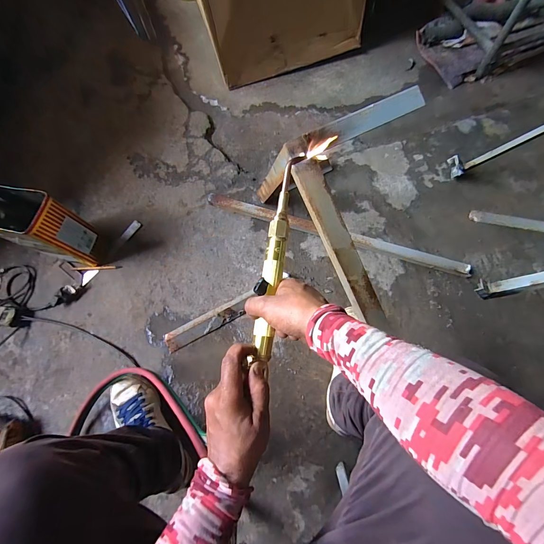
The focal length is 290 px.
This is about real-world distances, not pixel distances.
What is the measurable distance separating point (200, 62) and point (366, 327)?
4.555 feet

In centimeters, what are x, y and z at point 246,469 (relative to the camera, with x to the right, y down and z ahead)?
(-2.7, 21.0, 31.1)

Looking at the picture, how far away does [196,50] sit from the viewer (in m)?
1.263

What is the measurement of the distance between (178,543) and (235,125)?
3.683 feet

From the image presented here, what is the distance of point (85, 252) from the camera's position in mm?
804

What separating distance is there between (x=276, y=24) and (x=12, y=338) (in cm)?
129.7

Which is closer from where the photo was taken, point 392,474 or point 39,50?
point 392,474

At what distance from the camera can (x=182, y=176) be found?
38.84 inches

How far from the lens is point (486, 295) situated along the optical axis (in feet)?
2.200

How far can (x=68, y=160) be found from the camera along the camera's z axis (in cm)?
102.0

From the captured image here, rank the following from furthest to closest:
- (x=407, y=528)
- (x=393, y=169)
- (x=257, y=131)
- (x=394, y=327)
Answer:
(x=257, y=131) > (x=393, y=169) > (x=394, y=327) > (x=407, y=528)

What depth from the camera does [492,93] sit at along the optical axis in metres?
1.082

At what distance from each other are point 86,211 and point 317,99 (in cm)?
90.7

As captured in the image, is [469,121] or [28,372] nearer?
[28,372]

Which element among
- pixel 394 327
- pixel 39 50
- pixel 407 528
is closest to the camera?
pixel 407 528

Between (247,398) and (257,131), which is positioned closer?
(247,398)

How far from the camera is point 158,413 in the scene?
671mm

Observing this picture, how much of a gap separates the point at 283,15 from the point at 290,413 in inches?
49.53

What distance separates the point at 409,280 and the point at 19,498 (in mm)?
838

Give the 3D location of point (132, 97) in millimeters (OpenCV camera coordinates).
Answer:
(-540, -675, 1135)

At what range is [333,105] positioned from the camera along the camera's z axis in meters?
1.095

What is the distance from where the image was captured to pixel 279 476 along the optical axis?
26.38 inches

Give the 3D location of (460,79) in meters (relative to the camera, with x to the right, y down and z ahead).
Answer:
(0.705, -0.719, 1.095)
